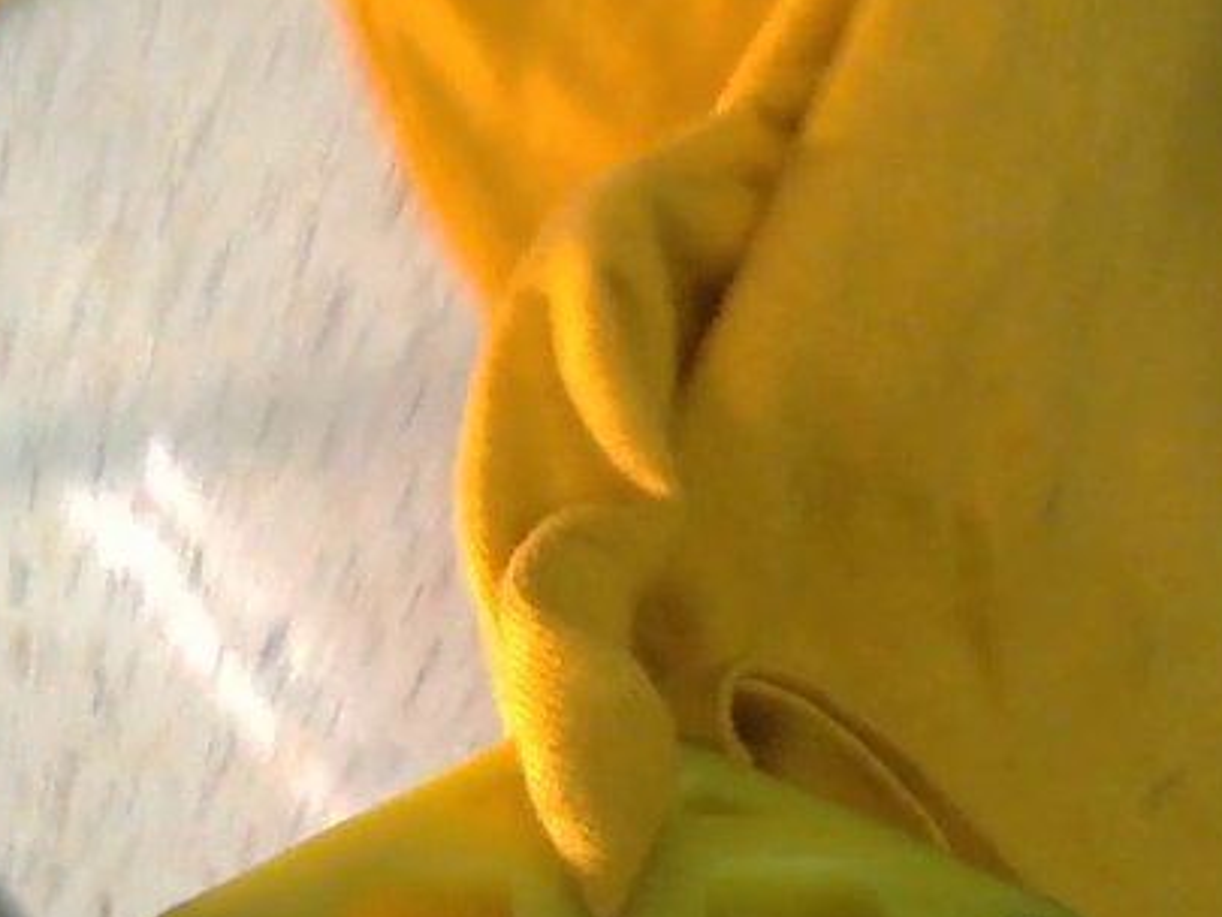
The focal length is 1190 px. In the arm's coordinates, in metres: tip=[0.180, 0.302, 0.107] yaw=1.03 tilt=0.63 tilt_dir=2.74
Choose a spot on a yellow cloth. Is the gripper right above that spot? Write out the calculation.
Yellow cloth: at (894, 559)
Spot straight below the gripper: (673, 680)
Error right in the image ≈ 0.032 m
Error up in the image ≈ 0.018 m
Image right, in the arm's axes = (cos(yaw), sin(yaw)) = (cos(1.03), sin(1.03)) = (0.515, 0.857)
Image up, in the arm's axes = (-sin(yaw), cos(yaw)) = (-0.857, 0.515)
Move = error right × image right + error up × image up = 0.032 × (0.515, 0.857) + 0.018 × (-0.857, 0.515) = (0.001, 0.037) m
New position = tip + move = (0.180, 0.302) + (0.001, 0.037) = (0.181, 0.339) m
Distance to move = √(0.001² + 0.037²) = 0.037 m
Lined up (within 0.02 m)? 0.037 ≥ 0.02, so no
